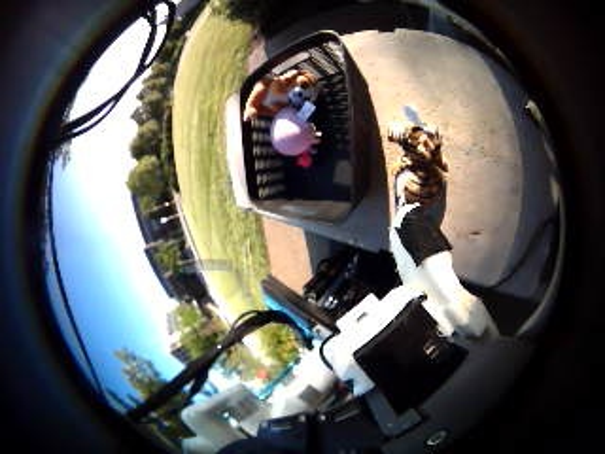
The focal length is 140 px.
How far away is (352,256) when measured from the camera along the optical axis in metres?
0.523

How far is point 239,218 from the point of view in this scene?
2.123 m

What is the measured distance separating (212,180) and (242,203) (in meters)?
2.373

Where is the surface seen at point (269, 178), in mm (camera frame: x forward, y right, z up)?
(416, -95, 134)

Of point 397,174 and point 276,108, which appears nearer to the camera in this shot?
point 397,174

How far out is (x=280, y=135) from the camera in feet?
0.982

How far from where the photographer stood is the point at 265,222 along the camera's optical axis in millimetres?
1690

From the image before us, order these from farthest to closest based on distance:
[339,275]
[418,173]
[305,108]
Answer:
1. [339,275]
2. [305,108]
3. [418,173]

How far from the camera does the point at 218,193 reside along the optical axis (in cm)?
245.6

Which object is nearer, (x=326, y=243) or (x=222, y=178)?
(x=326, y=243)

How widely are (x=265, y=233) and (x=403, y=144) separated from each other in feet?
5.685

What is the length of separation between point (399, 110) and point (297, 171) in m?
0.309

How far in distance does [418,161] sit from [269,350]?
2311mm

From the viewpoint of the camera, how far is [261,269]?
2.171m

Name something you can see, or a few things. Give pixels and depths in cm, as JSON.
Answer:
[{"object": "pink toy", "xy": [293, 137], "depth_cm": 29.3}, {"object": "tiger toy", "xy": [420, 163], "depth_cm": 17.2}, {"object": "container", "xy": [341, 174], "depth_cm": 33.8}]

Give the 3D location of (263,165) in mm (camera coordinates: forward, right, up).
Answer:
(391, -108, 167)

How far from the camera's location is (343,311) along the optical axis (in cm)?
46.0

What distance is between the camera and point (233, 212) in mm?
2216
